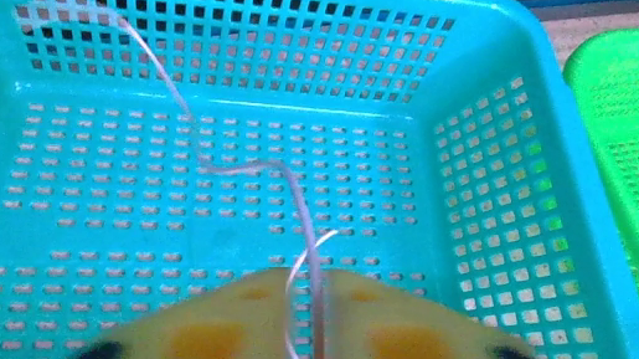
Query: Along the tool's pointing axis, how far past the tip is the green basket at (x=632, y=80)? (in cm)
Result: 25.8
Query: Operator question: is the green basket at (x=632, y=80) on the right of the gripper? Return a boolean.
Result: True
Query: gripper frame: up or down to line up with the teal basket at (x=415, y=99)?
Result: down
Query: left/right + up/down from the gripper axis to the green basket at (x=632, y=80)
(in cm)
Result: right by 23.5, down by 6.1
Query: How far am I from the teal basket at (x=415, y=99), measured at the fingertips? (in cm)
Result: 26.3
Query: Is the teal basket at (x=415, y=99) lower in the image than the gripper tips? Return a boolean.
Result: False
